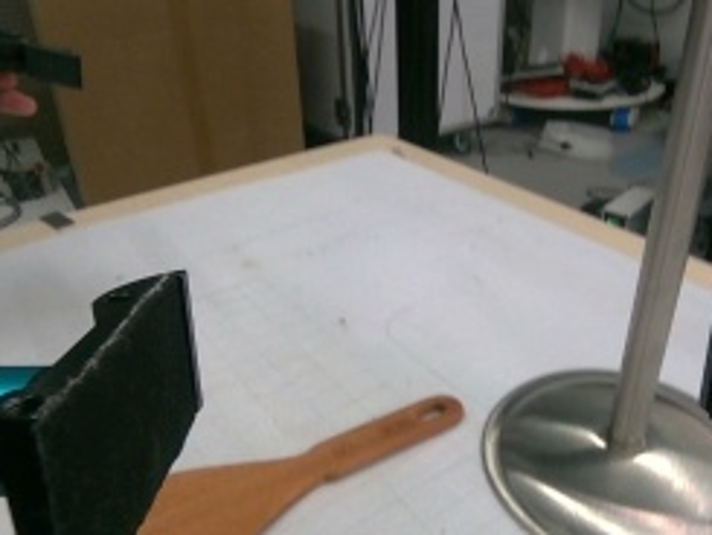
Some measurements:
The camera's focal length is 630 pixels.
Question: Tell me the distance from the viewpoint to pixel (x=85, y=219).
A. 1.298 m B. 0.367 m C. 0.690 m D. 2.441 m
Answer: C

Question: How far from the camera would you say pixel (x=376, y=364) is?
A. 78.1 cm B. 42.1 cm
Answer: B

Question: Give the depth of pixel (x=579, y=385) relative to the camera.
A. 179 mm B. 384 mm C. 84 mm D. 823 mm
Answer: B

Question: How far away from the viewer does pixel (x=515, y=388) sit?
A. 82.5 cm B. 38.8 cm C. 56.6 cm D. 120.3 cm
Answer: B

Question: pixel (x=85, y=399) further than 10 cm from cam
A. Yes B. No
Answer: B

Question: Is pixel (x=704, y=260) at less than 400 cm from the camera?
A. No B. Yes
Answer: B

